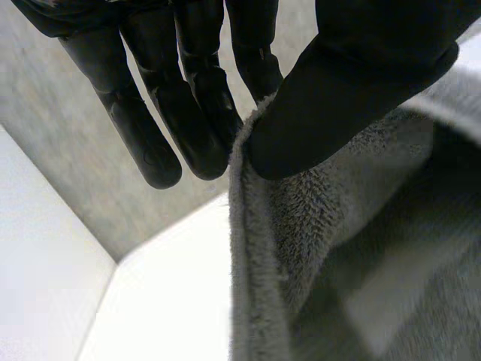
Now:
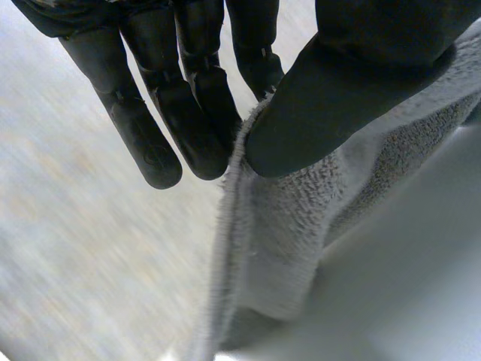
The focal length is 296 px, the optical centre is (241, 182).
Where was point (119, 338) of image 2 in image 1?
[142, 197]
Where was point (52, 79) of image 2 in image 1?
out of view
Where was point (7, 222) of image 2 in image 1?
[56, 77]
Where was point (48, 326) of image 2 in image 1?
[86, 174]
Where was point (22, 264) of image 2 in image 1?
[67, 118]
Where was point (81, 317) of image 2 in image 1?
[113, 174]
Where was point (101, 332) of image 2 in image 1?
[127, 188]
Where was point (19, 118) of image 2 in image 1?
out of view
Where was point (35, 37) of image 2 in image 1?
out of view
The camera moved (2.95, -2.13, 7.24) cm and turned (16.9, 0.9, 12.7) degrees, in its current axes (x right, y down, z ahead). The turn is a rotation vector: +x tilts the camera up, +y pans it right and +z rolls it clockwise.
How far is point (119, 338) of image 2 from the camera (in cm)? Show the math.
In image 1: (142, 197)
Lens distortion: small
With the camera's turn undone = (142, 197) rotated by (-16.9, -0.9, -12.7) degrees = (146, 313)
Disparity in x = 146 − 119 = 27 px
Pixels from centre = 146 − 241 = -95 px
Depth = (focal length × move right − pixels from centre × move ahead) / disparity = (296 × 2.95 − (-95) × 7.24) / 27 = (873.2 − (-687.8)) / 27 = 1561 / 27 = 57.8 cm
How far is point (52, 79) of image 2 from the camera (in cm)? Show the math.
In image 1: out of view, so can't triangulate
Depth ≈ 59.0 cm
